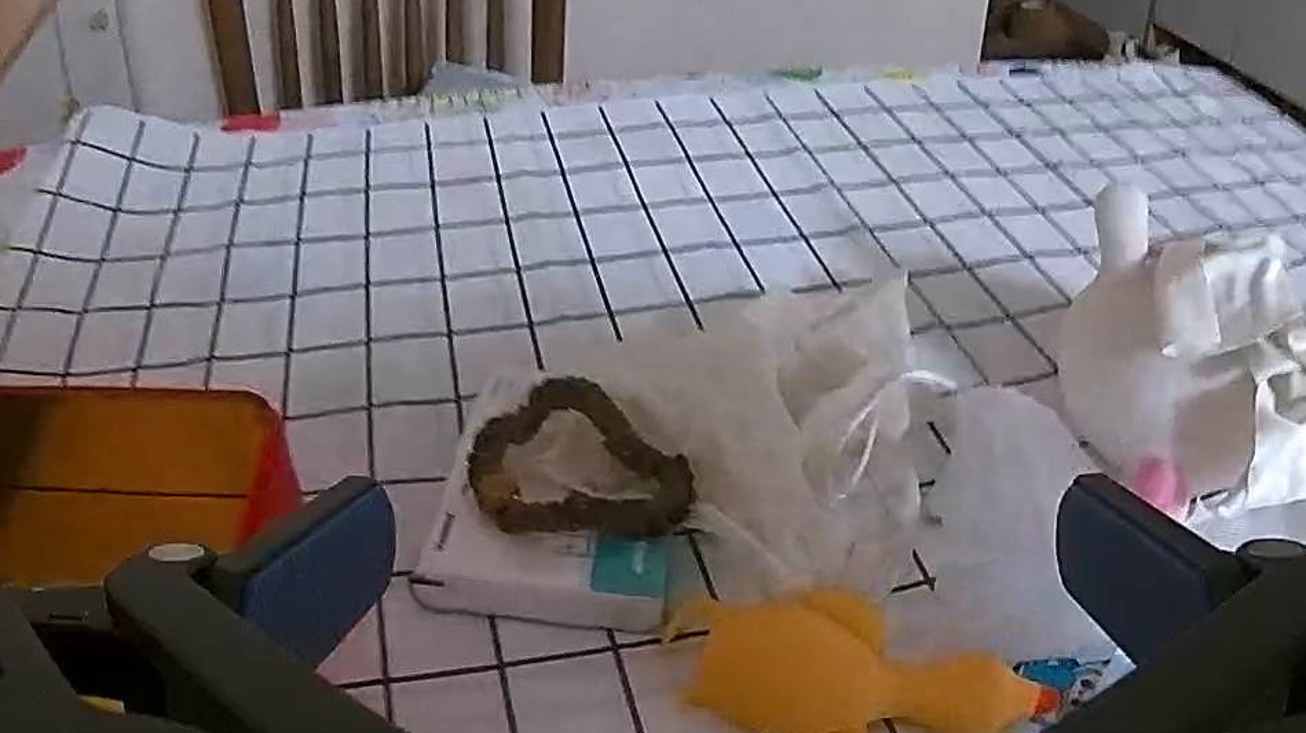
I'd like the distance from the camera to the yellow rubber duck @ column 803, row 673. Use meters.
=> Approximately 0.301 meters.
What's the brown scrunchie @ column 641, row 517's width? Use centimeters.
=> I'd say 5.3 centimeters.
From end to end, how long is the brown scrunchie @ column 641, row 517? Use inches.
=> Estimated 3.1 inches.
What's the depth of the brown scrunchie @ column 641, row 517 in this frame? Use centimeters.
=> About 34.5 centimeters.
